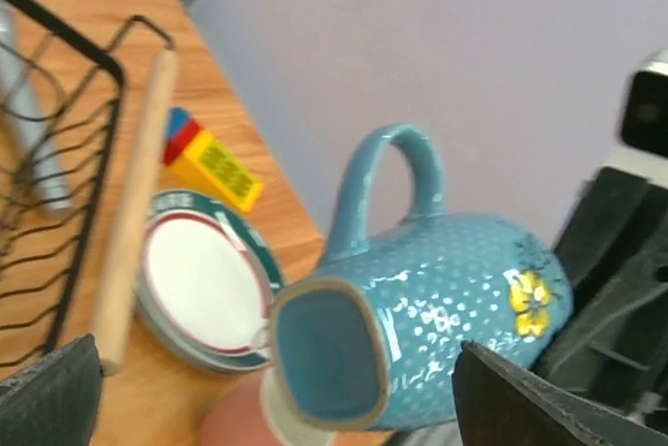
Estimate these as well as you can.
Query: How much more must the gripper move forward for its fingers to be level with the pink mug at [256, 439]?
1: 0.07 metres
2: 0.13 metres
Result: 2
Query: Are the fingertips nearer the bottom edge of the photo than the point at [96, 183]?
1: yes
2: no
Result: 1
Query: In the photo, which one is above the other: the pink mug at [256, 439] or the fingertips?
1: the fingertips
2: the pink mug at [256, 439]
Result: 1
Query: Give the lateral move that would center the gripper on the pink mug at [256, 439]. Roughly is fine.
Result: 0.02 metres left
